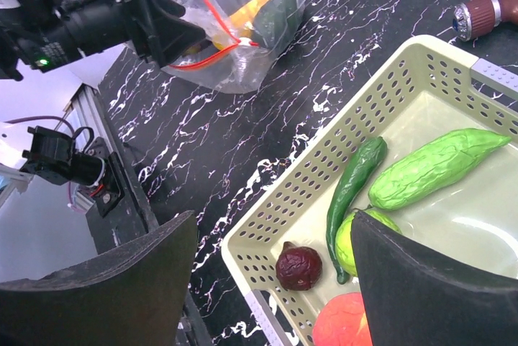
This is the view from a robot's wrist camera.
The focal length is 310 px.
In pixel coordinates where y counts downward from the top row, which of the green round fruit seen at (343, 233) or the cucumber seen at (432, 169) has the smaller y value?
The cucumber
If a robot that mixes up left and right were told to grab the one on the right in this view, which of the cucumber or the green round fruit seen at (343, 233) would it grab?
The green round fruit
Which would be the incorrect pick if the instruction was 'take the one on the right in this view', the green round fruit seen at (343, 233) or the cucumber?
The green round fruit
